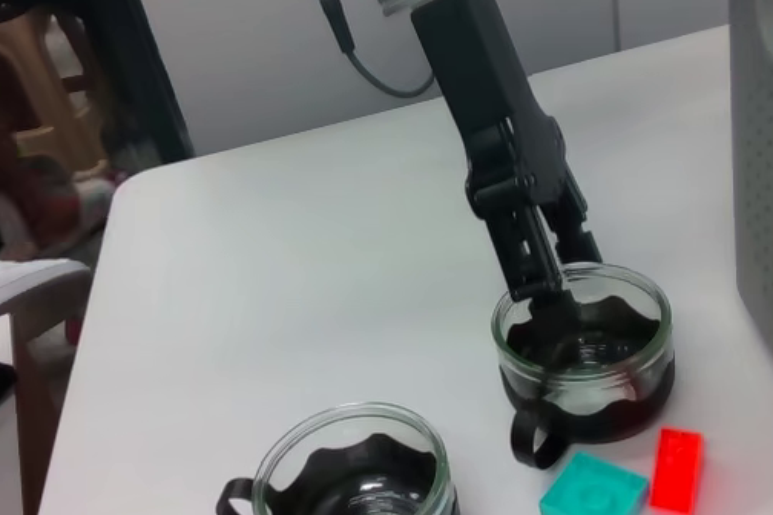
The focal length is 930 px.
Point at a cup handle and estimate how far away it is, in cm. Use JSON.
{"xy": [532, 419], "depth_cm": 37.5}
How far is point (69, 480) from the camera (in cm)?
44.4
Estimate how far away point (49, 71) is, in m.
2.27
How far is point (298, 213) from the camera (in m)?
0.61
